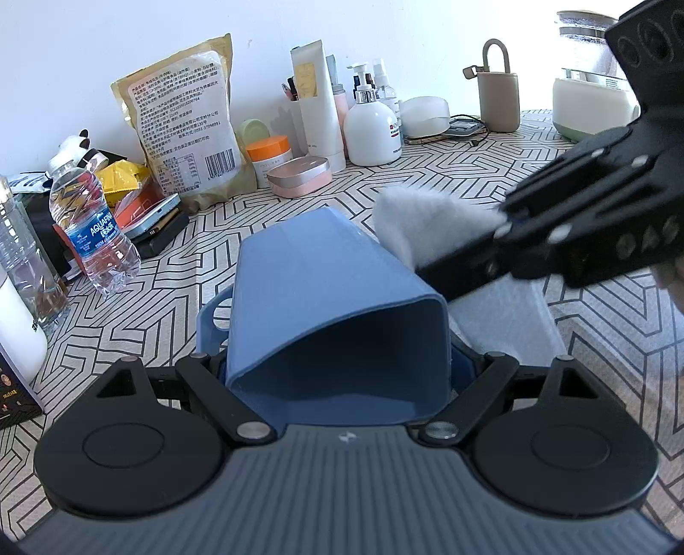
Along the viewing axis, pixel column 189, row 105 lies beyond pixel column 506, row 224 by 22.4 centimetres.
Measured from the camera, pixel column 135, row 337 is 21.1 centimetres away.
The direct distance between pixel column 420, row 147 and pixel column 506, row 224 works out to 37.7 centimetres.
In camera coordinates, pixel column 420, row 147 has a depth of 44.8 centimetres.
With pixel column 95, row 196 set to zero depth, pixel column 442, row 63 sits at 29.8 centimetres.
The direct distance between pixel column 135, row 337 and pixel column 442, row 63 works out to 68.3 centimetres.
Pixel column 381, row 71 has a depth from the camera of 40.5 centimetres.
